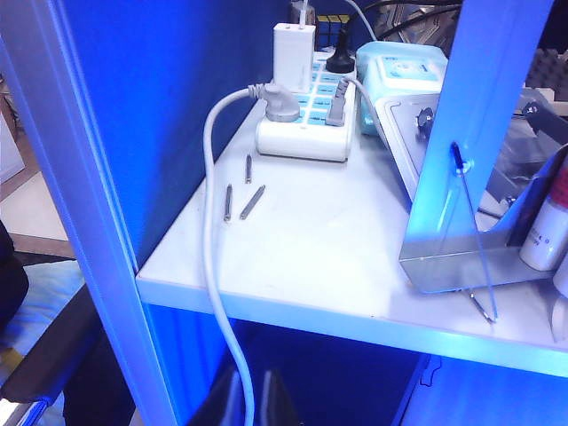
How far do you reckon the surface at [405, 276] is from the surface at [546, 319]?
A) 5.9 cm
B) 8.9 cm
B
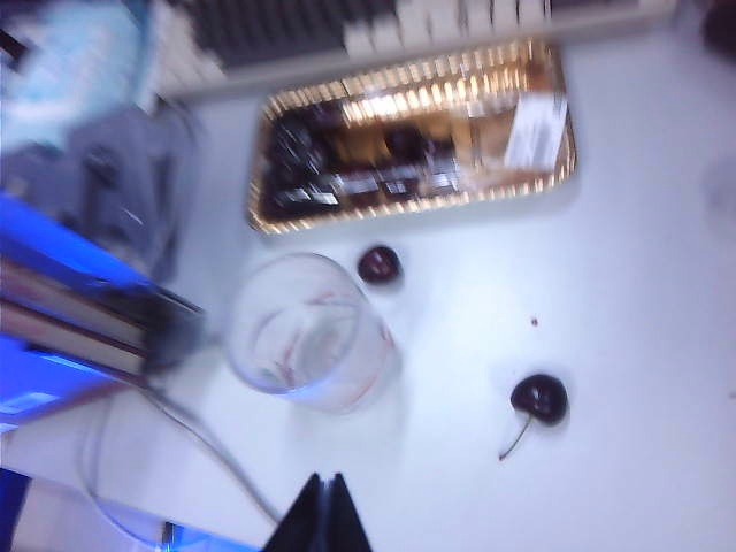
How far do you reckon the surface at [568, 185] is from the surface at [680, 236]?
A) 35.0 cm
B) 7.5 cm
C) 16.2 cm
B
